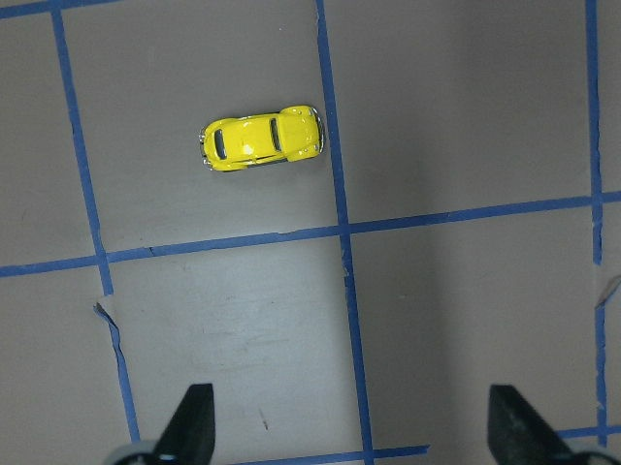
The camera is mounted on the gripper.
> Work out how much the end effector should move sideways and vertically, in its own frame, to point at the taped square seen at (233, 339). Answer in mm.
94 mm to the left, then 81 mm down.
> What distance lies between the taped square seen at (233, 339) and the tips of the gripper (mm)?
316 mm.
